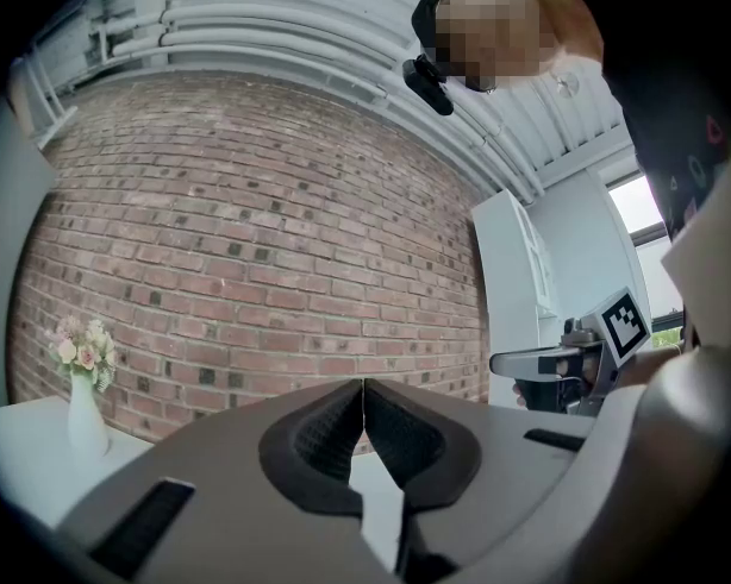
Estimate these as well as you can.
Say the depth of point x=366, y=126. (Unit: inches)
34.8 inches

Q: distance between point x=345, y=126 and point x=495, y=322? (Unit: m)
1.360 meters

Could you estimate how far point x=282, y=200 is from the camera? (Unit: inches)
21.8 inches

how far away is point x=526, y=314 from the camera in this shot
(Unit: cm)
69.8 centimeters

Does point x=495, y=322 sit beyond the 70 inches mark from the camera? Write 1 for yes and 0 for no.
0

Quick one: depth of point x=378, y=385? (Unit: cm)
9.4 centimeters

